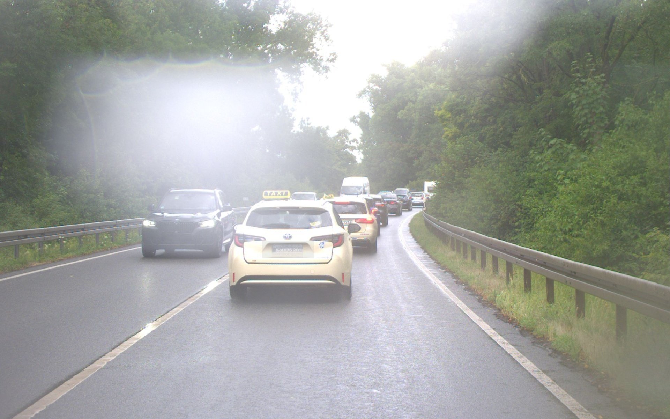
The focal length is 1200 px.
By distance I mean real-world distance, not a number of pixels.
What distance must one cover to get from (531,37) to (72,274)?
14.7 metres

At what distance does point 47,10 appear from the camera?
3554cm

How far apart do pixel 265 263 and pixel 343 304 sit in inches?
51.5

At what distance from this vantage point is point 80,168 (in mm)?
46095

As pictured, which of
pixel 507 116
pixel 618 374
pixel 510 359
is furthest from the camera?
pixel 507 116

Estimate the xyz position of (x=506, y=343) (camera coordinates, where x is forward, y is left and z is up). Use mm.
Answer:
(12438, -1802, -1423)

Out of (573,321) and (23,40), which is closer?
(573,321)

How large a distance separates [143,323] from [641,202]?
10.3 m

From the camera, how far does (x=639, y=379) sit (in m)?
9.36

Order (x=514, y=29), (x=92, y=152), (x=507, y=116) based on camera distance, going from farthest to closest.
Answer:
(x=507, y=116) > (x=92, y=152) > (x=514, y=29)

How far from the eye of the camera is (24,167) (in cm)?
3979

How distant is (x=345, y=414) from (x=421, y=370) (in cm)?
219

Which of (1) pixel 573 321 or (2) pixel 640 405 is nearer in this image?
(2) pixel 640 405

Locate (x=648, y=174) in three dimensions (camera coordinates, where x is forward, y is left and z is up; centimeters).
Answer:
(2190, -578, 56)

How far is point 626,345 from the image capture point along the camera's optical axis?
11.4 meters

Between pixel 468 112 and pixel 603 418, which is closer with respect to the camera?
pixel 603 418

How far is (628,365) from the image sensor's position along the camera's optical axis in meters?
10.2

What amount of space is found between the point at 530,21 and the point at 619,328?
18299 mm

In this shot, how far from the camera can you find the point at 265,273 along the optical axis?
634 inches

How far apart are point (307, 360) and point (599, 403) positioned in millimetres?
3130

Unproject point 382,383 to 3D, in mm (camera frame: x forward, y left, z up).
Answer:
(9706, -406, -1440)

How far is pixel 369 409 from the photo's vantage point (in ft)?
28.1

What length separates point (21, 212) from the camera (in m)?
33.8
